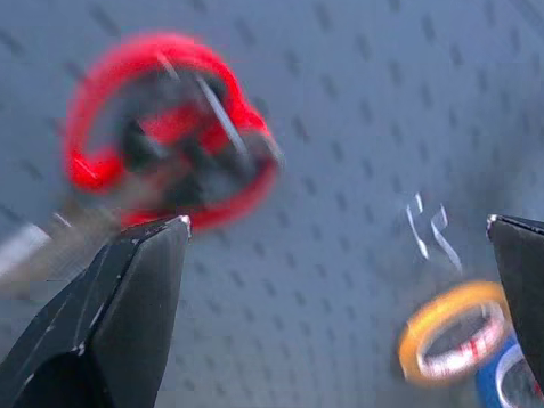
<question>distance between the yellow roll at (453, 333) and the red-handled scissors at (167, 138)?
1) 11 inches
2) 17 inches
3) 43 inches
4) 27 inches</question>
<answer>1</answer>
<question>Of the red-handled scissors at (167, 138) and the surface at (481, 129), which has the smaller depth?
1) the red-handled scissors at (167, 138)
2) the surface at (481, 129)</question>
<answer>1</answer>
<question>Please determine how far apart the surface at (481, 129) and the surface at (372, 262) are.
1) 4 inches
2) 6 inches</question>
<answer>1</answer>
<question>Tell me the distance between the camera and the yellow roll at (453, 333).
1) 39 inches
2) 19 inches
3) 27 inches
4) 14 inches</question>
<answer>4</answer>
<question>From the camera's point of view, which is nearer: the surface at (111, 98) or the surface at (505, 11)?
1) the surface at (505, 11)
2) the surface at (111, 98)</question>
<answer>2</answer>
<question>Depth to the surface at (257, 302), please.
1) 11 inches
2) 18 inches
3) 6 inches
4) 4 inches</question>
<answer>1</answer>
